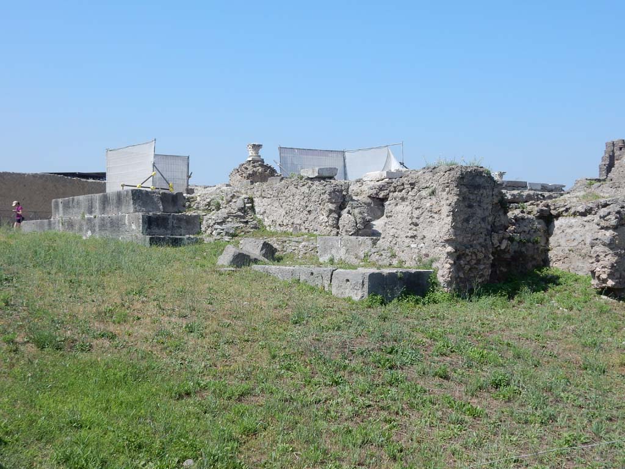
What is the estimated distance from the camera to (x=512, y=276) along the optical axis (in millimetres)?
10594

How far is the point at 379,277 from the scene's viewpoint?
884 cm

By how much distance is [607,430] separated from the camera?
5.37m

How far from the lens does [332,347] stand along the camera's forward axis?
6.70 meters

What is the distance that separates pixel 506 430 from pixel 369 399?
124 cm

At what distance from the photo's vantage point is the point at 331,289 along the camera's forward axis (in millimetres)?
9359

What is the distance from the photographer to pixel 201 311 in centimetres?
761

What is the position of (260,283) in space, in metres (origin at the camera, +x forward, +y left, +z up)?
(9.71, 0.85, -0.79)

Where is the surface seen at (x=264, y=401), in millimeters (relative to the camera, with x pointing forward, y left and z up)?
(5324, 430, -1497)

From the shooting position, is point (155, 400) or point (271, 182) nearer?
point (155, 400)

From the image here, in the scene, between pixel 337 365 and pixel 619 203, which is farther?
pixel 619 203

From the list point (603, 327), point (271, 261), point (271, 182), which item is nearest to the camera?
point (603, 327)

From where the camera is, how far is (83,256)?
33.4ft

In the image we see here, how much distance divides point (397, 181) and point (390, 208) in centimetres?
58

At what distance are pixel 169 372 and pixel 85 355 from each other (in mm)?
848

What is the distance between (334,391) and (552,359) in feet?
9.81

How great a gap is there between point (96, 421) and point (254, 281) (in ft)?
17.4

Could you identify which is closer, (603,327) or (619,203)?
(603,327)

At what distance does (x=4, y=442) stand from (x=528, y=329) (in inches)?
255

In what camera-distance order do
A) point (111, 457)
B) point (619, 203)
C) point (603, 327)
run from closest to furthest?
point (111, 457) → point (603, 327) → point (619, 203)

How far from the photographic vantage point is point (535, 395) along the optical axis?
5.88 metres

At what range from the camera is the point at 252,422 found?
4895 mm

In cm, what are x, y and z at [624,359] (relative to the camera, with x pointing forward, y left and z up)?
(710, -373, -149)
